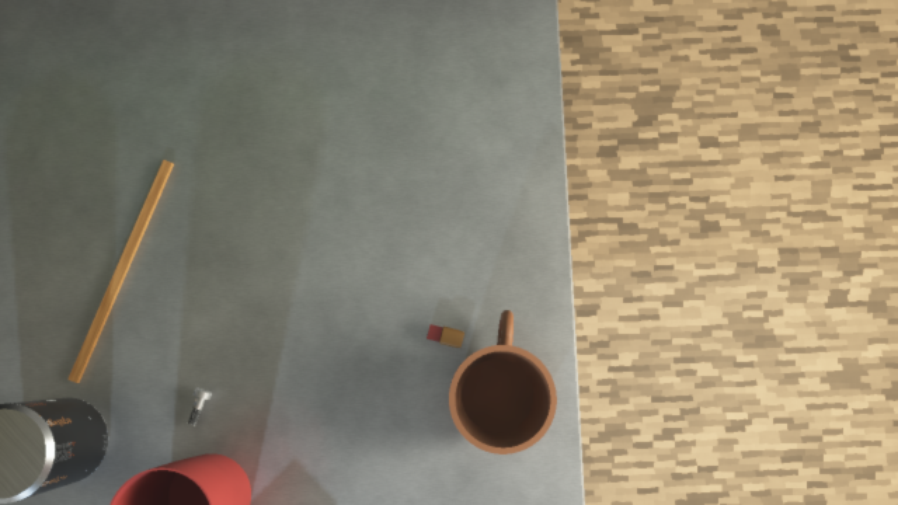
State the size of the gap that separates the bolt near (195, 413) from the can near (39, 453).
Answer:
71 millimeters
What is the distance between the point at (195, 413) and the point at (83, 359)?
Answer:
113 millimeters
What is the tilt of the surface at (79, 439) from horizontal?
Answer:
90 deg
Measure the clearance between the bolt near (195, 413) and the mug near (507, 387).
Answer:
211 millimeters
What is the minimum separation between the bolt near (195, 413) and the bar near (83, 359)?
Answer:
100 millimeters
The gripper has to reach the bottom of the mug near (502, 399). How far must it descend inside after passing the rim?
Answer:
75 millimeters
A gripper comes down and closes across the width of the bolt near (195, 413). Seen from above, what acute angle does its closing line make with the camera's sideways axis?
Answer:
18 deg
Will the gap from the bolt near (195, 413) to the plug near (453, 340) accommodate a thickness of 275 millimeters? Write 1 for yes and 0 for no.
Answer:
0
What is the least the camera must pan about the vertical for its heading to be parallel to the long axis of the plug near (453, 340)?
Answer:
76 deg
